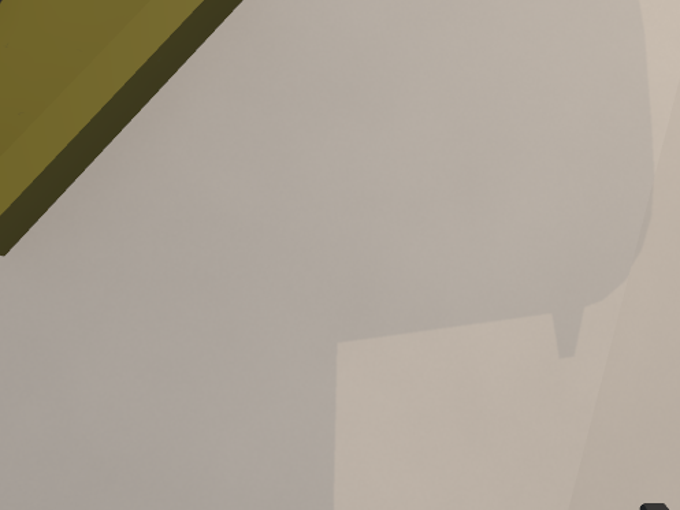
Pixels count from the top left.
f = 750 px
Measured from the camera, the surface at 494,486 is 156 mm away.
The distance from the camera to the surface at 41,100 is 154 mm.
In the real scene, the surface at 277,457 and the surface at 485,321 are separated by 52 mm, point to point.
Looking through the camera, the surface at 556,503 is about 157 mm away.
